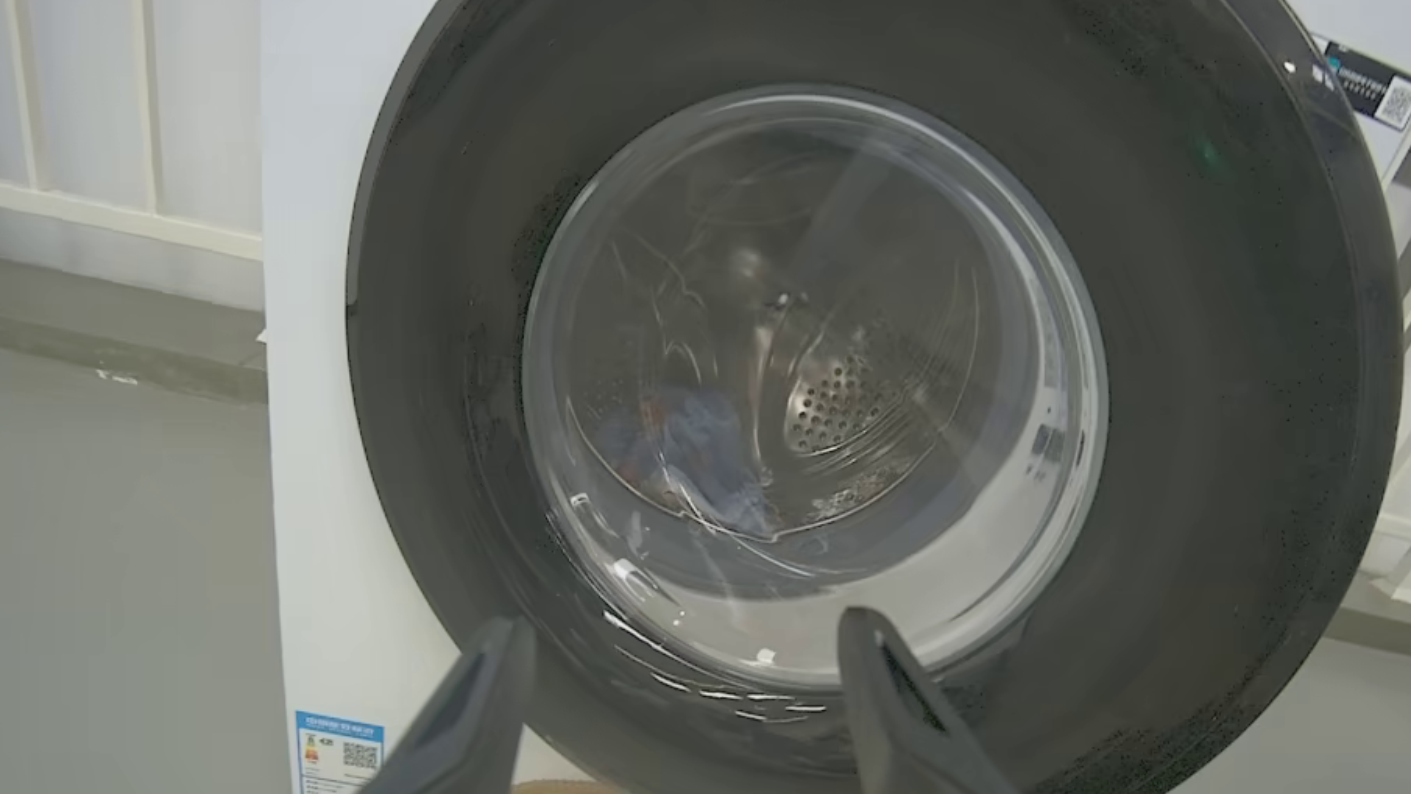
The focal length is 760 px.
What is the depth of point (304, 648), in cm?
51.0
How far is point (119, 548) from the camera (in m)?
0.823
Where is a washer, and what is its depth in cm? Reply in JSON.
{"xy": [831, 272], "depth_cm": 42.1}
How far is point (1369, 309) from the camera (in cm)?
23.9
